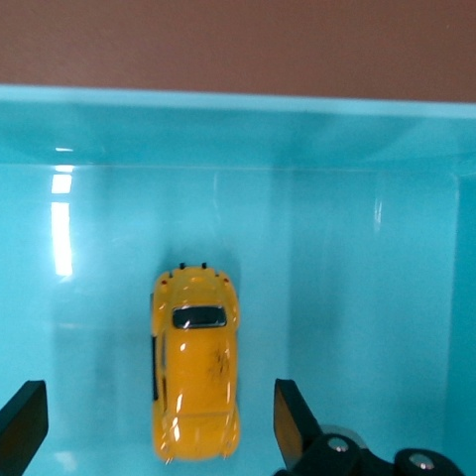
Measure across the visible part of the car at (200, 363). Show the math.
Real span ≈ 3.8 cm
Endpoints: (153, 363), (237, 363)
Span in pixels = 237 − 153 = 84 px
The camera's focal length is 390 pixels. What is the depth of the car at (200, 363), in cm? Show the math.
Depth = focal length × real span / span in pixels = 390 × 3.8 / 84 = 17.6 cm
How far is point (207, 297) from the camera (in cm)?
17.2
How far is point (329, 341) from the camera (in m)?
0.22
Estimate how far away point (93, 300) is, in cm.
20.5
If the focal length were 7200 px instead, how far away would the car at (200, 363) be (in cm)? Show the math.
Depth = focal length × real span / span in pixels = 7200 × 3.8 / 84 = 325.7 cm
